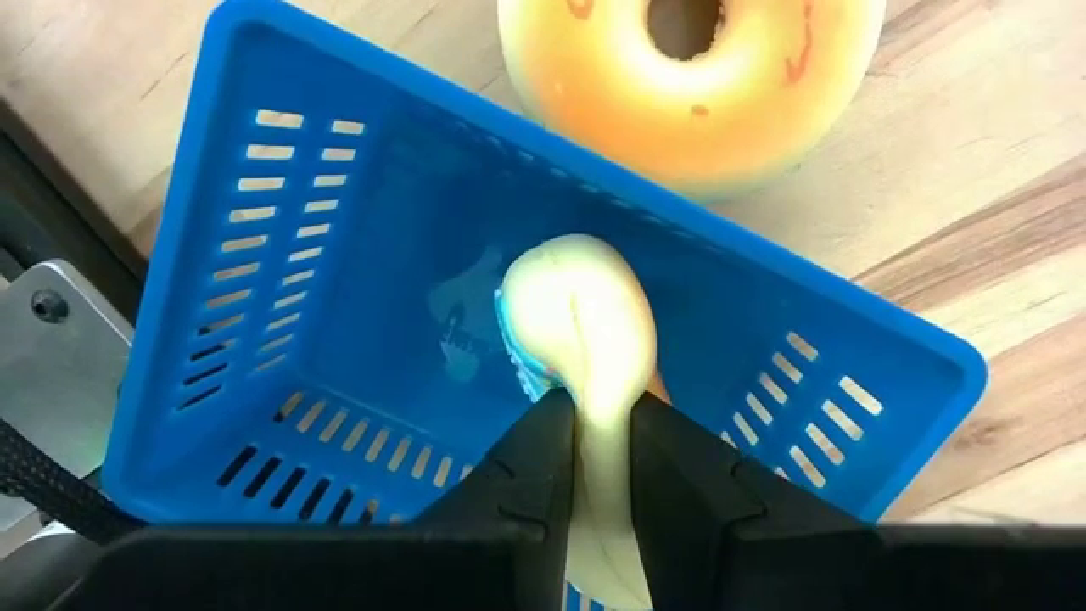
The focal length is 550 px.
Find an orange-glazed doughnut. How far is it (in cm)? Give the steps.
Pixel: (694, 77)
Edge pixels: (525, 100), (849, 100)
Span in pixels = 849 - 525 = 324 px
Actual span ≈ 6.8 cm
Distance = focal length × actual span / span in pixels = 550 × 6.8 / 324 = 11.5 cm
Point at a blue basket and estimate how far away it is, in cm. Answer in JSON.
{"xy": [272, 255], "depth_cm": 13.0}
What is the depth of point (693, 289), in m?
0.156
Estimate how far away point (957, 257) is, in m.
0.151
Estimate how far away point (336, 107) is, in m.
0.123
